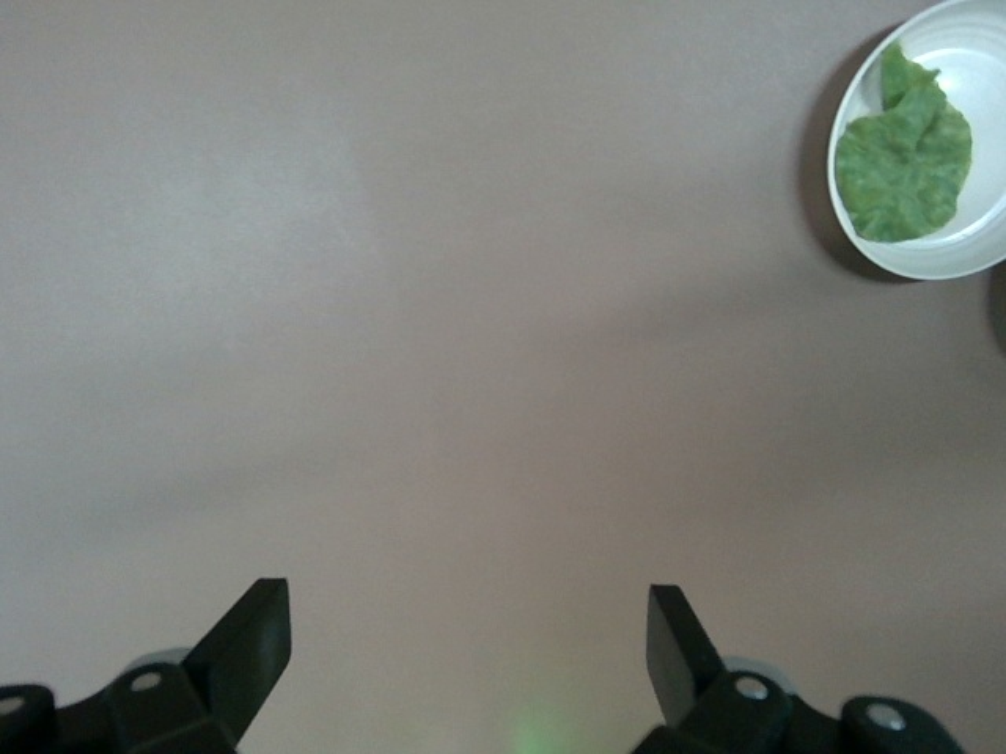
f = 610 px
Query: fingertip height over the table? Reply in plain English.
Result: The tips are 36.1cm up.
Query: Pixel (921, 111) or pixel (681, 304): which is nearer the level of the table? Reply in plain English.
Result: Pixel (681, 304) is lower.
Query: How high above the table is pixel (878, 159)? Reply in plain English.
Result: Its height is 1.6cm.
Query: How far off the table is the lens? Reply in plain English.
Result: The camera is at 50.0cm.
